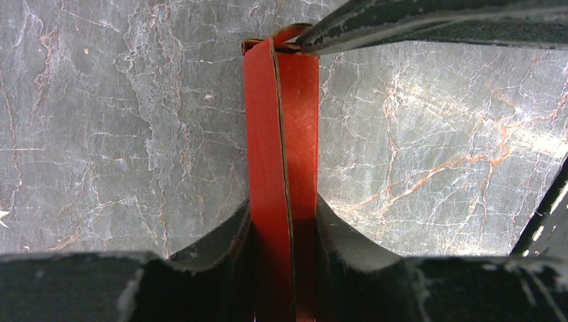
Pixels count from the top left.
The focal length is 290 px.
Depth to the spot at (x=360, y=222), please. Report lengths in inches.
7.5 inches
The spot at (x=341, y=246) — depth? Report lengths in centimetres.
8.1 centimetres
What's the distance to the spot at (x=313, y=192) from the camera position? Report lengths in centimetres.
10.7 centimetres
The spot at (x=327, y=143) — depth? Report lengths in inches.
7.1 inches
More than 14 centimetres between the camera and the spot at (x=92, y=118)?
yes
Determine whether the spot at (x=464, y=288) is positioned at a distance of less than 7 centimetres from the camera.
yes
